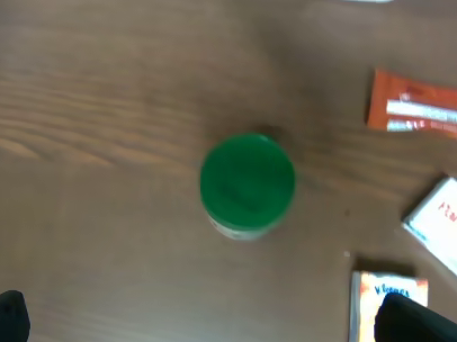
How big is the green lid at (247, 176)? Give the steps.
Actual span ~ 6.5 cm
Opposite edges: (247, 134), (247, 230)
Span in pixels = 230 - 134 = 96 px
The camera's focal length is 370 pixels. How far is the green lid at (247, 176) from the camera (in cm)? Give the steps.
Depth = focal length * actual span / span in pixels = 370 * 6.5 / 96 = 25.1 cm
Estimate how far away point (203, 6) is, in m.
0.378
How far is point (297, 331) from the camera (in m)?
0.299
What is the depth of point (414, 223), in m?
0.289
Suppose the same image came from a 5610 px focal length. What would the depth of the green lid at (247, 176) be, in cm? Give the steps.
Depth = focal length * actual span / span in pixels = 5610 * 6.5 / 96 = 379.8 cm
